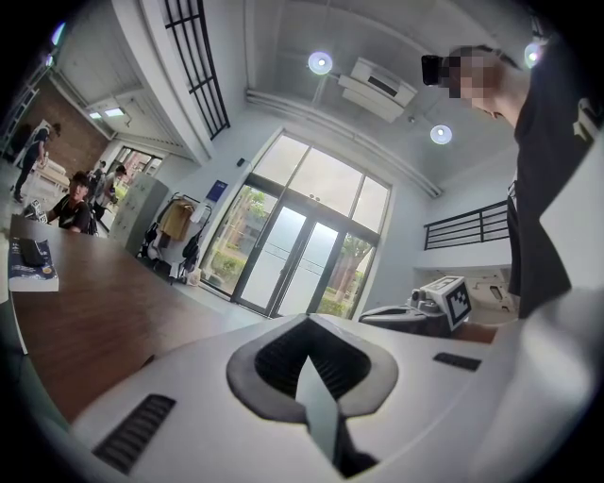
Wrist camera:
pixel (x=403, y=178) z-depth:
3363 mm
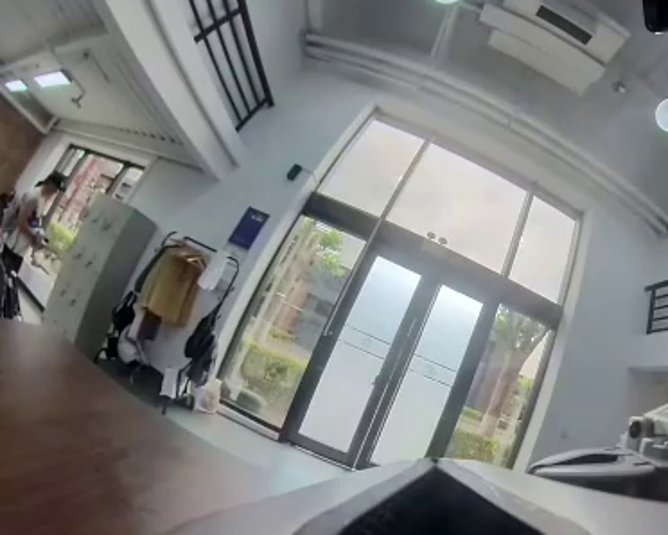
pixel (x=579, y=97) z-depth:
2567 mm
